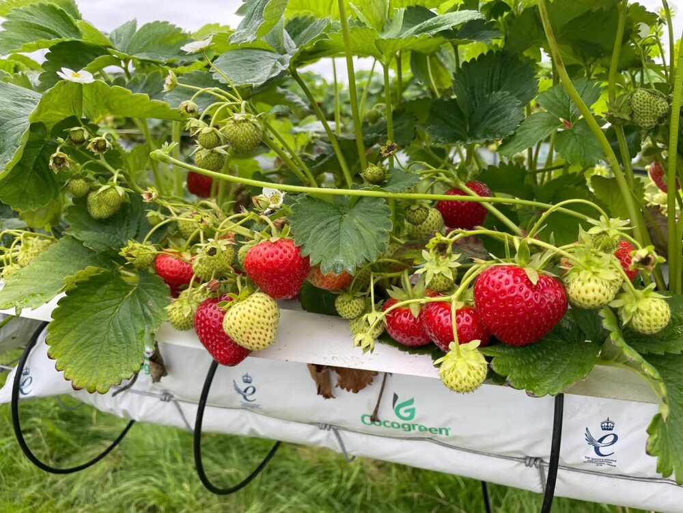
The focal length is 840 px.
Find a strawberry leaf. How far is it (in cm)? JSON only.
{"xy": [105, 328], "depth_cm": 43.4}
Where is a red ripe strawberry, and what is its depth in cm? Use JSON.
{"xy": [518, 304], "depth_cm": 35.7}
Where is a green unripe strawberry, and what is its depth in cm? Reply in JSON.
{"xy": [253, 321], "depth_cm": 39.7}
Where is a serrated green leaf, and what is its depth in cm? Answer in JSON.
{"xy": [98, 103], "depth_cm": 45.0}
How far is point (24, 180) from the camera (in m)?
0.461
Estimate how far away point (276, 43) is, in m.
0.457
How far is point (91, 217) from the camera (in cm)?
48.1
